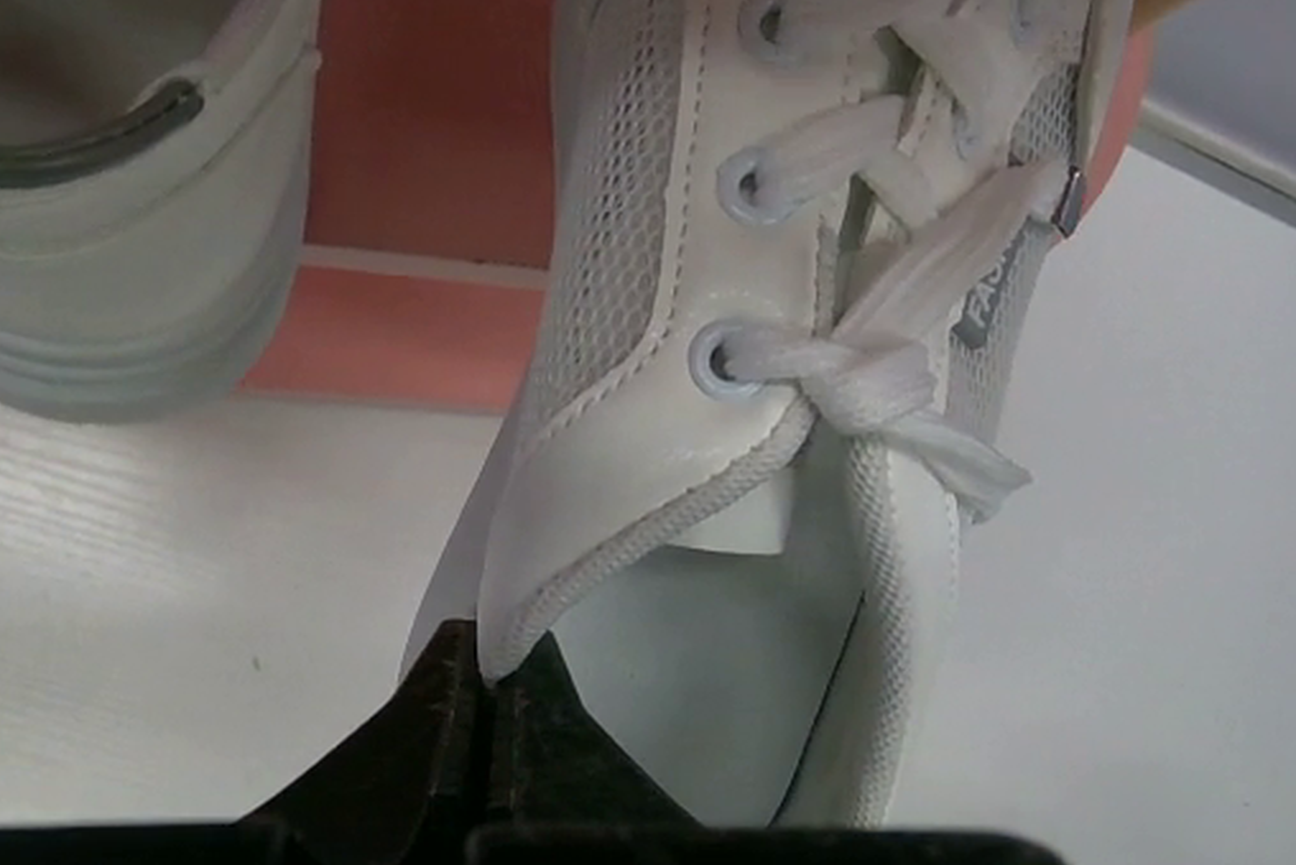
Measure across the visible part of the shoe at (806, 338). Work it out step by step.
Real span ≈ 5.7 cm
Edges: (552, 282), (1003, 382)
Span in the image = √((1003 - 552)² + (382 - 282)²) = 462 px
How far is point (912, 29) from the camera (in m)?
0.113
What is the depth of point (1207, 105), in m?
0.497
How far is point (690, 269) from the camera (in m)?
0.112
